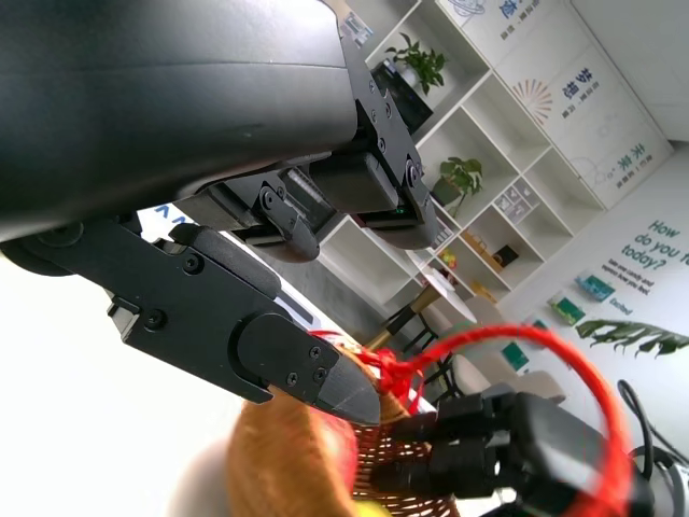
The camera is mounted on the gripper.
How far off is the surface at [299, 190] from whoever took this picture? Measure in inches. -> The surface at [299, 190] sits about 137 in away.
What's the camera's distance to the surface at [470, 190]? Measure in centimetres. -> It's about 357 cm away.
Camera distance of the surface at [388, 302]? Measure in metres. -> Roughly 3.81 m from the viewpoint.
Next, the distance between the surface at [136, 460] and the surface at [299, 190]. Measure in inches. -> Looks like 131 in.
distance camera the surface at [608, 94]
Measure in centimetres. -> Somewhere near 319 cm.
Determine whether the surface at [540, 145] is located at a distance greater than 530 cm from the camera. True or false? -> false
